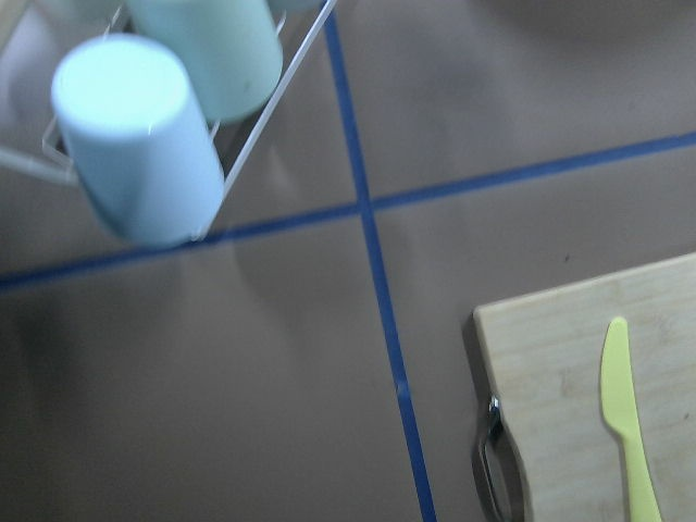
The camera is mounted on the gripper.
Point [166, 493] is how far from the camera?
Options: 21.6 centimeters | 95.6 centimeters | 35.5 centimeters | 58.3 centimeters

35.5 centimeters

What is the depth value of point [454, 158]?
Options: 36.3 centimeters | 56.6 centimeters

36.3 centimeters

Estimate the distance between the camera and point [115, 363].
Options: 135.1 centimeters | 35.9 centimeters | 69.6 centimeters

35.9 centimeters

